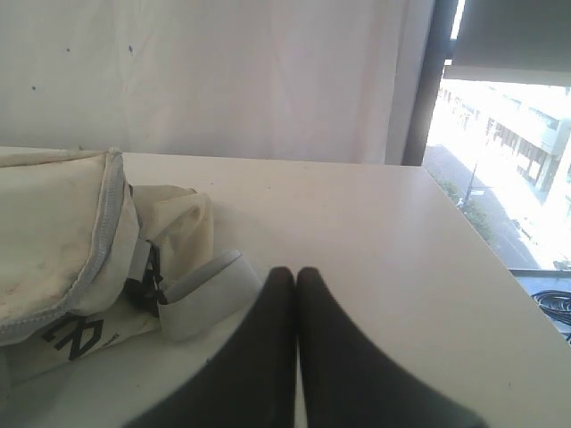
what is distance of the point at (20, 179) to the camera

370 mm.

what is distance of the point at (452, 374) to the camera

358 mm.

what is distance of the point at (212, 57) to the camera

721 mm.

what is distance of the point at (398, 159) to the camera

1061 mm.

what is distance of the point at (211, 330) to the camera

384 mm.

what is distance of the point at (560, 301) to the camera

1555 mm.

